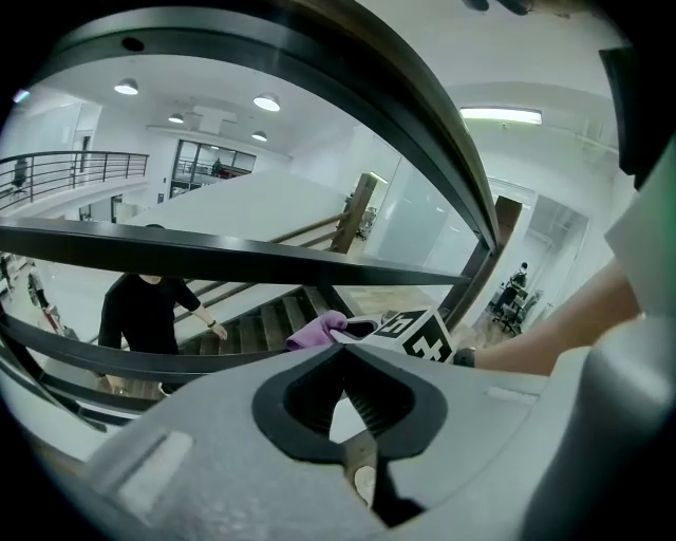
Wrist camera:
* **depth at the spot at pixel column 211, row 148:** 4.43 metres
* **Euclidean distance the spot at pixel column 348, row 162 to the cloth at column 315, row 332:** 2.82 metres
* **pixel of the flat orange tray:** not in frame
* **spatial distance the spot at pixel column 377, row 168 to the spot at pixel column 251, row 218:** 2.76 metres
